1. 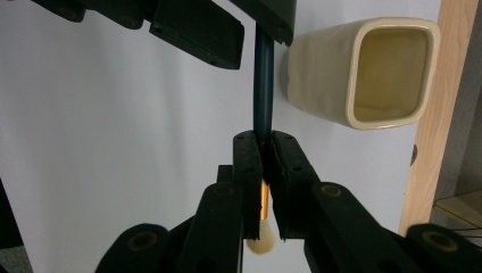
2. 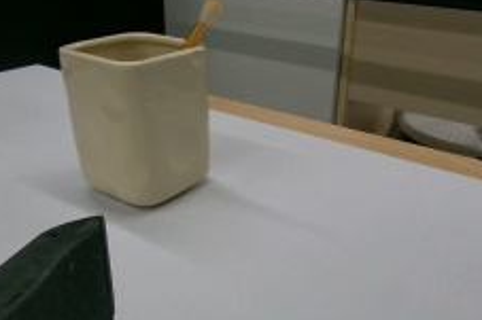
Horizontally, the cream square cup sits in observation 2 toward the left.
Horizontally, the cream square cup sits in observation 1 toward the right.
